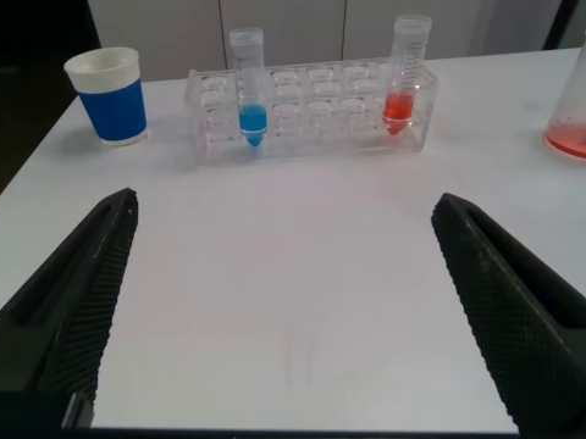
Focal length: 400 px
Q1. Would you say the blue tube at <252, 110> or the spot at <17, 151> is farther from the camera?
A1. spot at <17, 151>

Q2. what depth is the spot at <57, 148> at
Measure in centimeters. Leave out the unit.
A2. 43.8

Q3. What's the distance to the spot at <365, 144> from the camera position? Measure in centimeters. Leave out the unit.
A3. 42.7

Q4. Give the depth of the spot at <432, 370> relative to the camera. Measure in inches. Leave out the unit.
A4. 9.6

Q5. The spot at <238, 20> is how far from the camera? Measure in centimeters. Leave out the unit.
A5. 125.8

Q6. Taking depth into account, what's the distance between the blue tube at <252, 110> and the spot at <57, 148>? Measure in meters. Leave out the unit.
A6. 0.244

